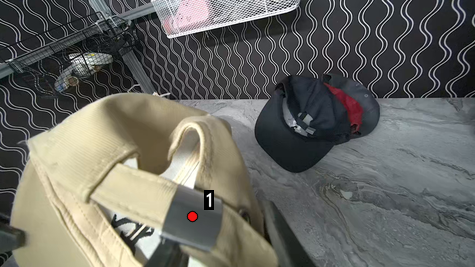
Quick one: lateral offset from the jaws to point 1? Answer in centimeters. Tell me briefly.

1.4 centimeters left, more or less.

